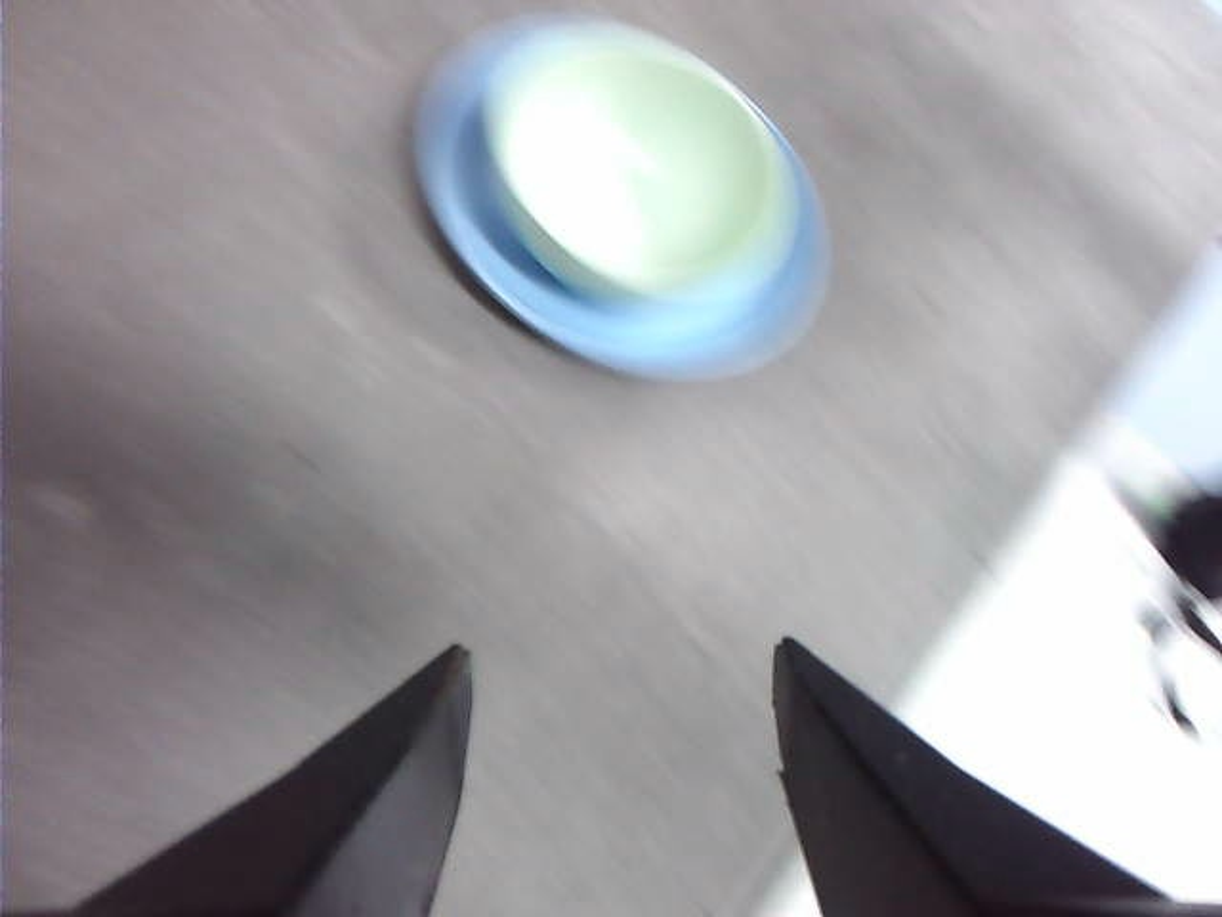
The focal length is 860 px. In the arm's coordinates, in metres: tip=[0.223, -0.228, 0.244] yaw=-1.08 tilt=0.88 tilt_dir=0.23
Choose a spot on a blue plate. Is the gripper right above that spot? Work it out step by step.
Blue plate: at (736, 325)
Where the gripper would land: (448, 818)
Error right in the picture ≈ 0.119 m
Error up in the picture ≈ 0.230 m
Picture right, in the arm's axes = (cos(yaw), sin(yaw)) = (cos(-1.08), sin(-1.08)) = (0.471, -0.882)
Picture up, in the arm's axes = (-sin(yaw), cos(yaw)) = (0.882, 0.471)
Move = error right × picture right + error up × picture up = 0.119 × (0.471, -0.882) + 0.230 × (0.882, 0.471) = (0.259, 0.003) m
Target = tip + move = (0.223, -0.228) + (0.259, 0.003) = (0.482, -0.225) m
Distance to move = √(0.259² + 0.003²) = 0.259 m
Lined up (within 0.02 m)? 0.259 ≥ 0.02, so no
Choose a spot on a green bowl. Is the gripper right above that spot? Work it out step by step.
Green bowl: at (642, 172)
Where the gripper would land: (448, 818)
Error right in the picture ≈ 0.069 m
Error up in the picture ≈ 0.314 m
Picture right, in the arm's axes = (cos(yaw), sin(yaw)) = (cos(-1.08), sin(-1.08)) = (0.471, -0.882)
Picture up, in the arm's axes = (-sin(yaw), cos(yaw)) = (0.882, 0.471)
Move = error right × picture right + error up × picture up = 0.069 × (0.471, -0.882) + 0.314 × (0.882, 0.471) = (0.309, 0.087) m
Target = tip + move = (0.223, -0.228) + (0.309, 0.087) = (0.532, -0.141) m
Distance to move = √(0.309² + 0.087²) = 0.321 m
Lined up (within 0.02 m)? 0.321 ≥ 0.02, so no
